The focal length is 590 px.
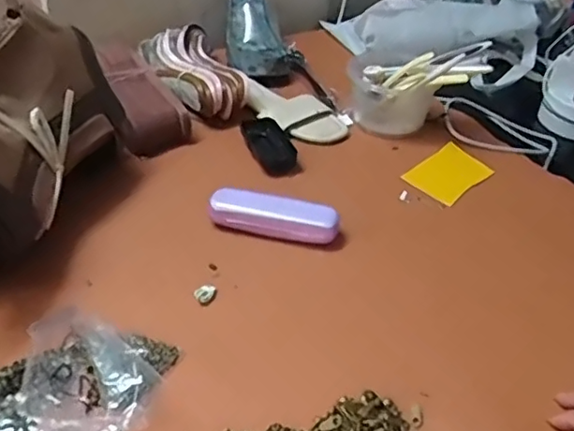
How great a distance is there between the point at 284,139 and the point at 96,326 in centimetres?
35.5

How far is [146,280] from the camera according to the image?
0.60 metres

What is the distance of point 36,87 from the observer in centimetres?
59.9

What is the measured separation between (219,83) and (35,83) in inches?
10.69

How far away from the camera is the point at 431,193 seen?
2.379 feet

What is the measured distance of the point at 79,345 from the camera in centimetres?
52.6

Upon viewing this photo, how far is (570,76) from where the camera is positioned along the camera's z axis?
31.82 inches

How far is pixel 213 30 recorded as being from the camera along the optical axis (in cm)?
104.6

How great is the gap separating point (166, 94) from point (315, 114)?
0.686 feet

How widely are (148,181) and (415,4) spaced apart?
567mm

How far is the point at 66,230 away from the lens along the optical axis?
0.67 meters

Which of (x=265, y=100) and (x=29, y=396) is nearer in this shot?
(x=29, y=396)

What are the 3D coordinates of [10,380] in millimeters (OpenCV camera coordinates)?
(-227, 136, 498)

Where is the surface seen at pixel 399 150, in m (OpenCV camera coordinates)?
(0.152, -0.088, 0.784)

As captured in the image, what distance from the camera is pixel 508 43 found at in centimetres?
100.0

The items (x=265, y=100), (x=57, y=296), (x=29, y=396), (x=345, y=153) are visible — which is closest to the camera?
(x=29, y=396)

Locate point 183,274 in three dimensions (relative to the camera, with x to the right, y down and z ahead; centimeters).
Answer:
(-10.7, 6.1, 61.6)

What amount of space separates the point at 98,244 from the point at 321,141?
1.055 ft

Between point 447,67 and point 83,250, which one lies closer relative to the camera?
point 83,250

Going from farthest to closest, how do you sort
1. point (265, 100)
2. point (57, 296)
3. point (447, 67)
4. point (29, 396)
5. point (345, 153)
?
1. point (265, 100)
2. point (345, 153)
3. point (447, 67)
4. point (57, 296)
5. point (29, 396)

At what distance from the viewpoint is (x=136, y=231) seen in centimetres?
66.3

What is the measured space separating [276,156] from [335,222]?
0.520 feet
